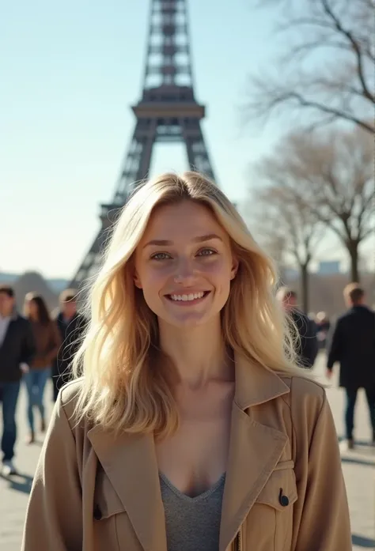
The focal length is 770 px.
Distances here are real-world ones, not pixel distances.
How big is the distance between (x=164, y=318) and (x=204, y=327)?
16 centimetres

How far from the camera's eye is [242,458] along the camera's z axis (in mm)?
2080

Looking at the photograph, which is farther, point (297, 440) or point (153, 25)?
point (153, 25)

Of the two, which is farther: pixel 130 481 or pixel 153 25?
pixel 153 25

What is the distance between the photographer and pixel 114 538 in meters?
2.06

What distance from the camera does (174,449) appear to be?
2.19 meters

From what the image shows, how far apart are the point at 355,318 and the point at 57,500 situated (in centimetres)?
704

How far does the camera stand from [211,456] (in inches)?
85.4

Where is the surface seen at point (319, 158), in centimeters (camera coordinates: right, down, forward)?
(486, -432, 2833)

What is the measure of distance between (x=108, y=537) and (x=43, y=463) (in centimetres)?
27

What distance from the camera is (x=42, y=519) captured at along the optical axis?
2.12 meters

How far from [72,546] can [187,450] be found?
411mm

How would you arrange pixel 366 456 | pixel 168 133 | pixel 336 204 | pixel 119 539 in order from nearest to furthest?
pixel 119 539
pixel 366 456
pixel 336 204
pixel 168 133

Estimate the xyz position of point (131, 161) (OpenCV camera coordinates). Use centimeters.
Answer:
(-307, -628, 4231)

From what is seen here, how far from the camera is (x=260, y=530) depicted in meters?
2.02

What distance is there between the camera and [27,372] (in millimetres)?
9938

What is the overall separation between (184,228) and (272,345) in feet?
1.52

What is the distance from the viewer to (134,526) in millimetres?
2008

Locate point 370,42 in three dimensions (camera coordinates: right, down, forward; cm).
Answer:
(307, -392, 1289)

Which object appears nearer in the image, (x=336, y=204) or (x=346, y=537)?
(x=346, y=537)

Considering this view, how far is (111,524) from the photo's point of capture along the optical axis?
6.79 ft

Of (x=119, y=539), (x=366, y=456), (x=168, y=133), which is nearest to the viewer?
(x=119, y=539)

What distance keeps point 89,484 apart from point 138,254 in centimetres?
67
